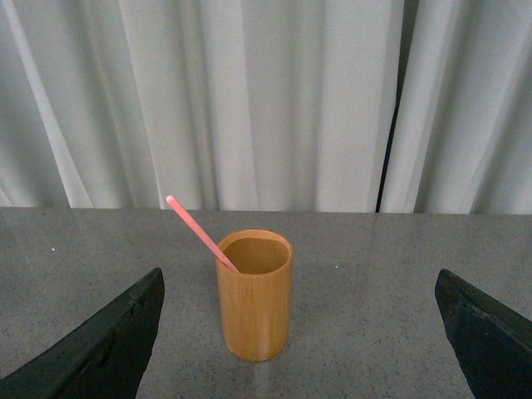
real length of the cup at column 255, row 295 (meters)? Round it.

It comes to about 0.15 m.

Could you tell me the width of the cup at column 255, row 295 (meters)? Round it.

My estimate is 0.07 m.

